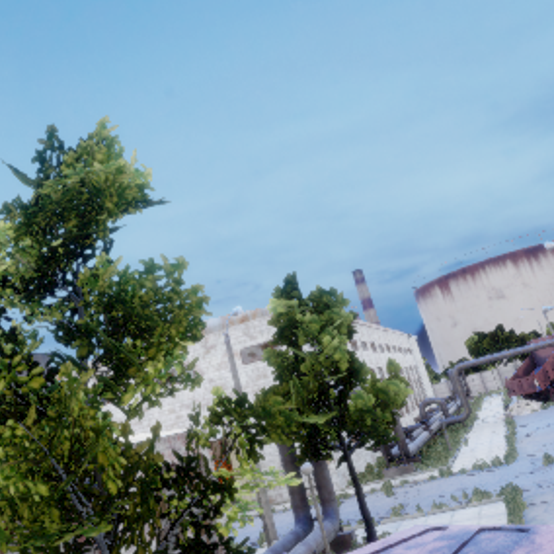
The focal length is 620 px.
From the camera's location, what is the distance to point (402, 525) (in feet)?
82.7

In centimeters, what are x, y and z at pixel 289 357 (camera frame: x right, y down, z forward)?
(35, 277, 2333)

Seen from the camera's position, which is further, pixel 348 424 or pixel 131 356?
pixel 348 424

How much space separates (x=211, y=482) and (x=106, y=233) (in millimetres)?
3630

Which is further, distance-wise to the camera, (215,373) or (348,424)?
(215,373)

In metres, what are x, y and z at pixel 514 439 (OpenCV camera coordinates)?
(13.99, 9.39, 40.22)

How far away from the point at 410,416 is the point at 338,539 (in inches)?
2004

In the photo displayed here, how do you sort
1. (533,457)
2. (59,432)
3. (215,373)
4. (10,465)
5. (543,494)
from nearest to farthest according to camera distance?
(59,432) < (10,465) < (543,494) < (533,457) < (215,373)

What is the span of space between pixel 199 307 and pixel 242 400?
1.47 m

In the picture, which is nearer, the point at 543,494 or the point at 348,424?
the point at 348,424

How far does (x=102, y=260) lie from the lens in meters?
8.98

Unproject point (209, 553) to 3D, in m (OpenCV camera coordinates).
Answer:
(-0.93, 3.53, 8.74)

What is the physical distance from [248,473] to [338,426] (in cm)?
1278

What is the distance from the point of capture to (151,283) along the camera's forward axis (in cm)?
1041

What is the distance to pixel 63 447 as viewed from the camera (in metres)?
7.96

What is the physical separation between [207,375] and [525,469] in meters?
20.2

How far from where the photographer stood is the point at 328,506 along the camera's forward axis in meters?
22.6

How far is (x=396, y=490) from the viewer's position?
111 feet

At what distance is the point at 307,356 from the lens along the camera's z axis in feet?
72.6

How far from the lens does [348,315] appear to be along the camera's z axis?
22.1 m

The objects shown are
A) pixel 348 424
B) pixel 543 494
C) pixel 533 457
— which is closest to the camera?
pixel 348 424

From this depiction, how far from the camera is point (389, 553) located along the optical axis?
7.30 metres

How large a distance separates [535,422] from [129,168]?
153 feet
